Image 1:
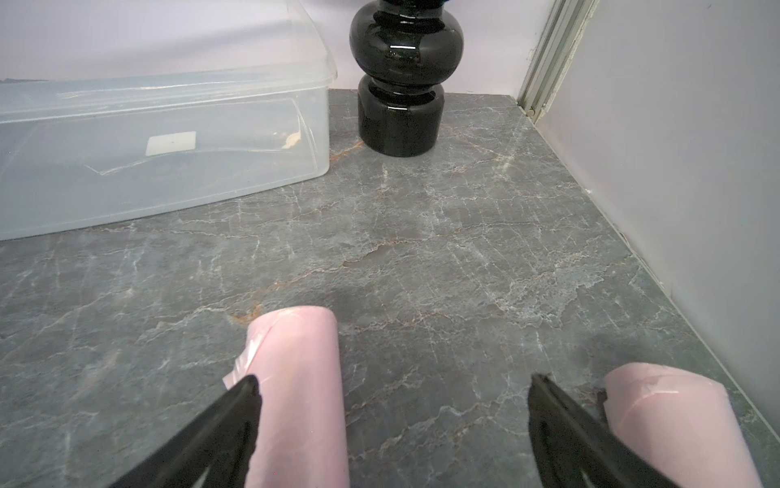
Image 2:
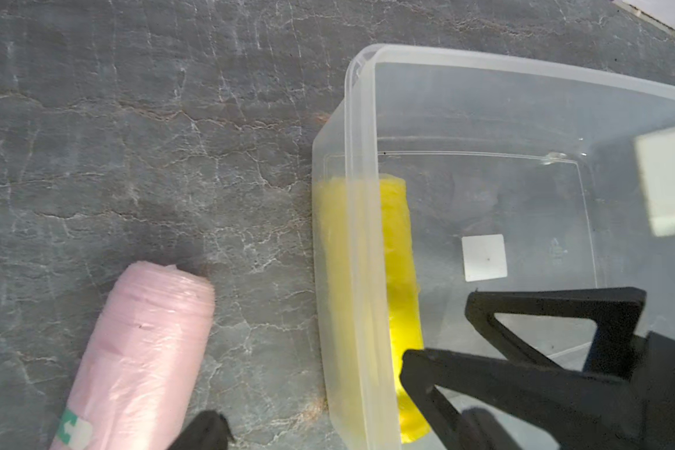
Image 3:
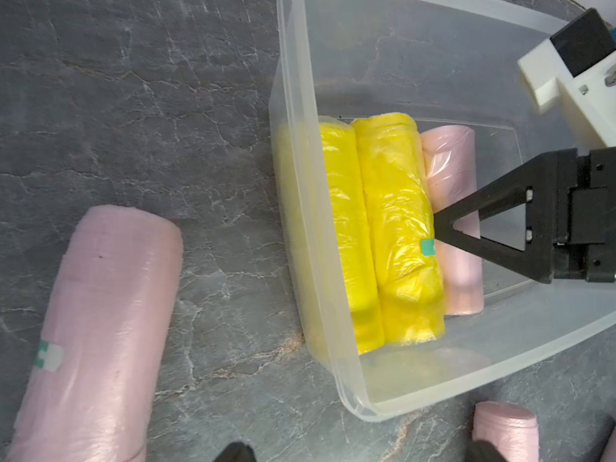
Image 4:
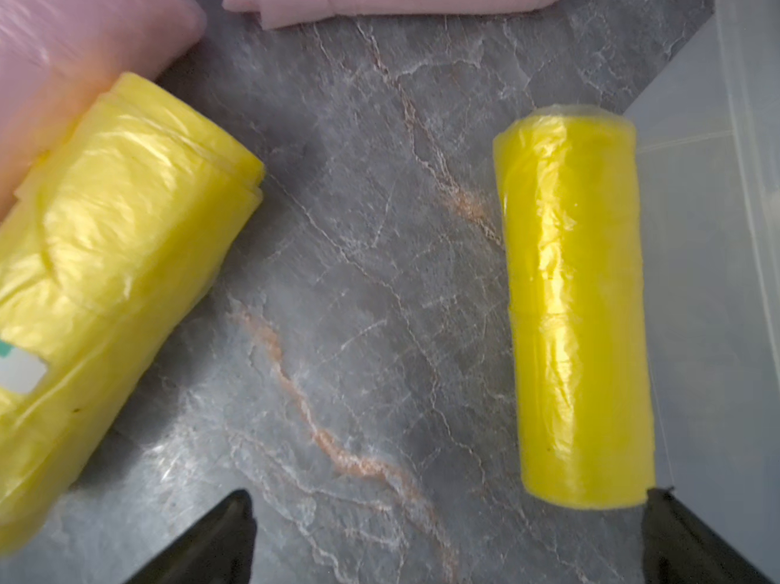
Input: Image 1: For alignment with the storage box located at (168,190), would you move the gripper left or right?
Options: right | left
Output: left
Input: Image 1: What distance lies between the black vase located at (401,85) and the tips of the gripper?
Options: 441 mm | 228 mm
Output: 228 mm
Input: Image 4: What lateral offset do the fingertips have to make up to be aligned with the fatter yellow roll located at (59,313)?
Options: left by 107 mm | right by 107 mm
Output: left by 107 mm
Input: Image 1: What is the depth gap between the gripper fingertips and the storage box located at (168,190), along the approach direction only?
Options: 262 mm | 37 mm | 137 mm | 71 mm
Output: 137 mm
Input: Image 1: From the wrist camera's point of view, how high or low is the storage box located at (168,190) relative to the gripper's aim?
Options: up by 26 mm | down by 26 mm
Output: up by 26 mm
